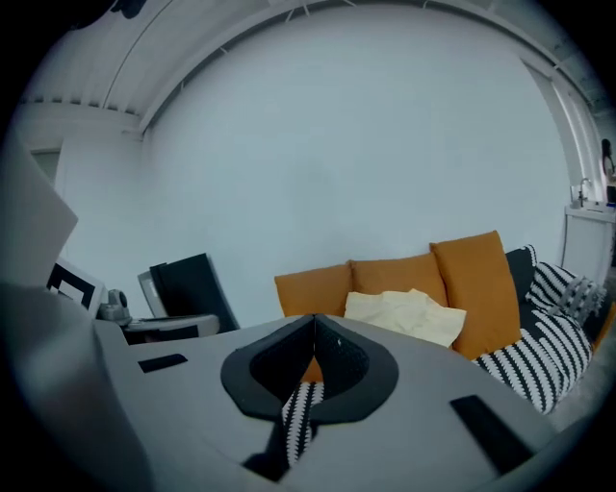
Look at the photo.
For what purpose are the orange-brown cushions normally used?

Supporting a seated person comfortably.

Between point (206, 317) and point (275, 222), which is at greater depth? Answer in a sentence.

In terms of distance to the camera, between point (206, 317) and point (275, 222) the larger belongs to point (275, 222).

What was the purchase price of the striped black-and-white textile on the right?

Cannot be determined from the photo.

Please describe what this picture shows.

A wide-angle view past a gripper with black fingers shows orange-brown cushions, a crumpled cream cloth and black-and-white striped textiles in front of a plain pale wall.

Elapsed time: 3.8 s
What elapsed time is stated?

The stated elapsed time is 3.8 seconds.

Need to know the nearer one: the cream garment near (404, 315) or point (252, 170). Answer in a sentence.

Between the cream garment near (404, 315) and point (252, 170), the one that comes first in depth is the cream garment near (404, 315).

